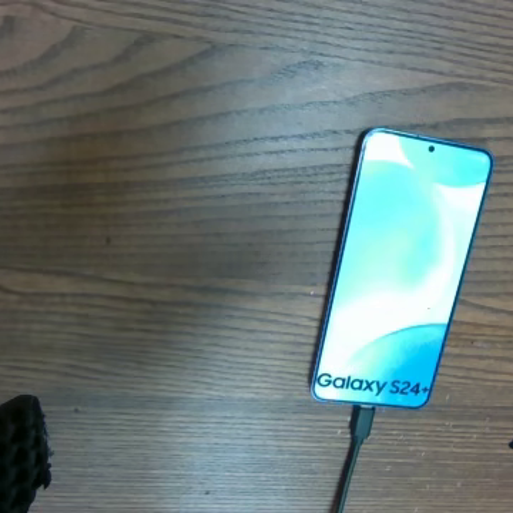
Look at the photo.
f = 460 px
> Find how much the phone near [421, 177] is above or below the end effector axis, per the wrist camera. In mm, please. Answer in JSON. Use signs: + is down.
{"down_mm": -2}
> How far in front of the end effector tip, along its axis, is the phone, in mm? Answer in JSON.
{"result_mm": 170}
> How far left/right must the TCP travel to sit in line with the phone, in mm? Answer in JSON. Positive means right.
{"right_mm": 80}
